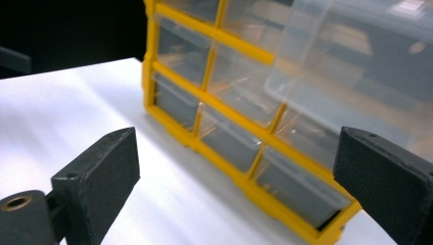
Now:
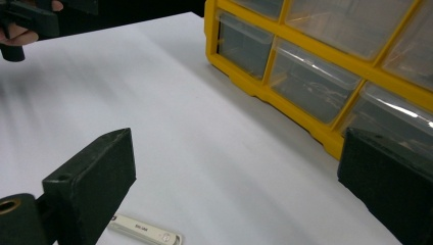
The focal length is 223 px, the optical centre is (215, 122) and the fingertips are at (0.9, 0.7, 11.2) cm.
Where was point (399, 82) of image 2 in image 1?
[286, 148]
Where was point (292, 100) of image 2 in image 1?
[217, 152]
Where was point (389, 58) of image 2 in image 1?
[278, 128]
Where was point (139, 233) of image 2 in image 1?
out of view
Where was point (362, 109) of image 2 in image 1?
[266, 165]
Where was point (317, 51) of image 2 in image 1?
[231, 117]
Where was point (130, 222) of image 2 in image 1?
out of view
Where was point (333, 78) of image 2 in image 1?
[243, 140]
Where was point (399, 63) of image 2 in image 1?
[284, 134]
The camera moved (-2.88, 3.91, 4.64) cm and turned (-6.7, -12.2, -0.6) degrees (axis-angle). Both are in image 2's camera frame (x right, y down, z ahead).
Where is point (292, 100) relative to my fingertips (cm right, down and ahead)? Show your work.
Same point in image 1: (217, 152)
Lens distortion: small
Without the rotation = (217, 152) rotated by (6.7, 12.2, 0.6) degrees = (265, 126)
Disparity in x = 265 - 292 = -27 px
Pixels from centre = 265 - 215 = 50 px
Depth = (focal length * move right - pixels from centre * move ahead) / disparity = (223 * (-2.88) - 50 * 4.64) / (-27) = (-642.24 - 232) / (-27) = -874.24 / (-27) = 32.4 cm
Right of the camera = (x - centre x) * depth / focal length = (292 - 215) * 32.4 / 223 = 11.2 cm
Down from the camera = (y - centre y) * depth / focal length = (100 - 122) * 32.4 / 223 = -3.2 cm
From the fingertips = (right, down, depth) - fingertips = (11.2, -3.2, 32.4) - (0.9, 0.7, 11.2) = (10.3, -3.9, 21.2) cm
Between the fingers? no
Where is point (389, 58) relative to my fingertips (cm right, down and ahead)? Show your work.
Same point in image 1: (278, 128)
Lens distortion: small
Without the rotation = (278, 128) rotated by (6.7, 12.2, 0.6) degrees = (334, 102)
Disparity in x = 334 - 389 = -55 px
Pixels from centre = 334 - 215 = 119 px
Depth = (focal length * move right - pixels from centre * move ahead) / disparity = (223 * (-2.88) - 119 * 4.64) / (-55) = (-642.24 - 552.16) / (-55) = -1194.4 / (-55) = 21.7 cm
Right of the camera ~ 17.2 cm
Down from the camera ~ -6.3 cm
From the fingertips = (right, down, depth) - fingertips = (17.2, -6.3, 21.7) - (0.9, 0.7, 11.2) = (16.3, -7.0, 10.5) cm
Between the fingers? no
